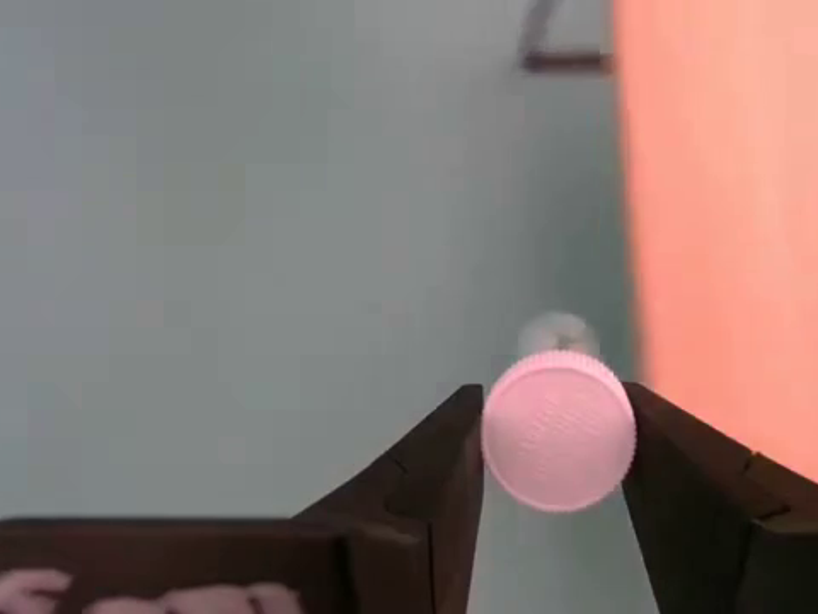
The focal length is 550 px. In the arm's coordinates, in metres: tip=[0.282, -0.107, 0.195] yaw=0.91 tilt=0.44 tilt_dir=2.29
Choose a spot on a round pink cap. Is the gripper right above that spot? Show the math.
Round pink cap: at (556, 408)
Where the gripper would land: (546, 403)
Offset right in the picture ≈ -0.003 m
Offset up in the picture ≈ 0.003 m
Picture right, in the arm's axes = (cos(yaw), sin(yaw)) = (cos(0.91), sin(0.91)) = (0.614, 0.790)
Picture up, in the arm's axes = (-sin(yaw), cos(yaw)) = (-0.790, 0.614)
Move = offset right × picture right + offset up × picture up = -0.003 × (0.614, 0.790) + 0.003 × (-0.790, 0.614) = (-0.004, -0.001) m
New position = tip + move = (0.282, -0.107) + (-0.004, -0.001) = (0.278, -0.108) m
Distance to move = √((-0.004)² + (-0.001)²) = 0.004 m
Lined up (within 0.02 m)? 0.004 < 0.02, so yes
